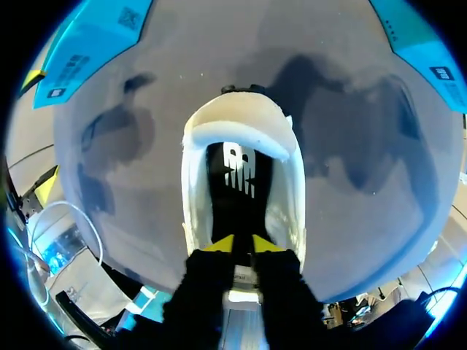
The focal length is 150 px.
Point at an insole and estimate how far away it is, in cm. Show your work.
Position in the image: (238, 170)
Edge pixels: (212, 203), (266, 203)
Apparent size = 266 - 212 = 54 px
Real size ≈ 5.1 cm
Depth = focal length · real size / apparent size = 150 · 5.1 / 54 = 14.2 cm
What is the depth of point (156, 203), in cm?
21.5
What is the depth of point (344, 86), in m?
0.131
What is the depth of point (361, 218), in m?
0.190
